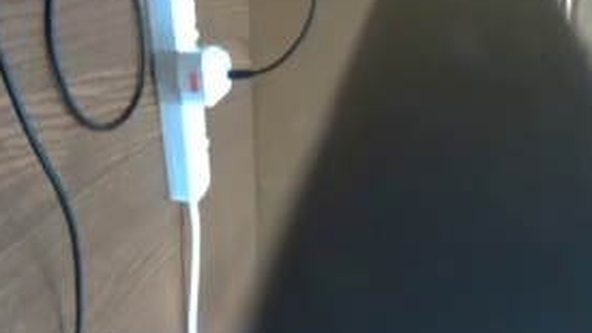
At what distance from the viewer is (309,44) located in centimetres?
103.0

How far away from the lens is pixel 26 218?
46.8 cm

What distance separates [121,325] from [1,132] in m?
0.225

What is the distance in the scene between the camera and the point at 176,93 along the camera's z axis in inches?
26.33

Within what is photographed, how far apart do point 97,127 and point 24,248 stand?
4.94 inches

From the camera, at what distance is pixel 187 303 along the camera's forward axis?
2.511 feet

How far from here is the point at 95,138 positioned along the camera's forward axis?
1.836ft

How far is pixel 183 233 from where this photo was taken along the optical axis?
749 millimetres

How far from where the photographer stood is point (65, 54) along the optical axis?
1.683 ft

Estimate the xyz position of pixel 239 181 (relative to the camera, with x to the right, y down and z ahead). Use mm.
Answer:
(-72, 22, 969)

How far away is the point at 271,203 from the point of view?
1075 mm

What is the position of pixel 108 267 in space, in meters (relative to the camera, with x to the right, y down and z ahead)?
(-0.147, 0.082, 0.581)

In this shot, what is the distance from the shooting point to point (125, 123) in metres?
0.611

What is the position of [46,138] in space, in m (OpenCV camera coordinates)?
(-0.160, -0.017, 0.488)
